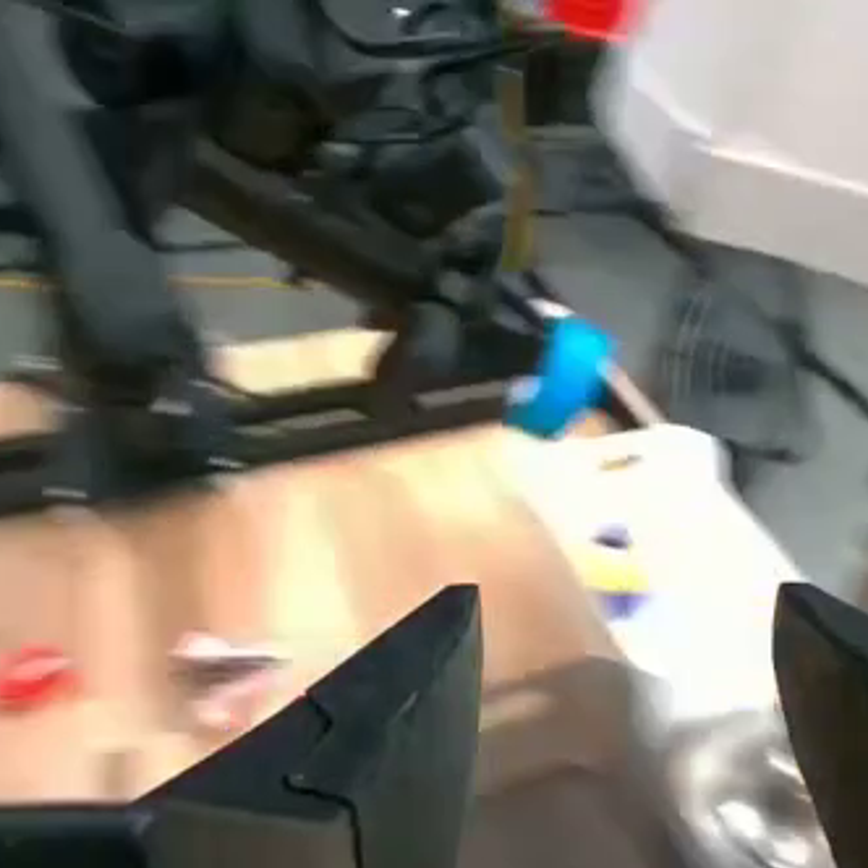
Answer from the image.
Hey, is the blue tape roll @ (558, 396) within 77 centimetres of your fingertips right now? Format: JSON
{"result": true}

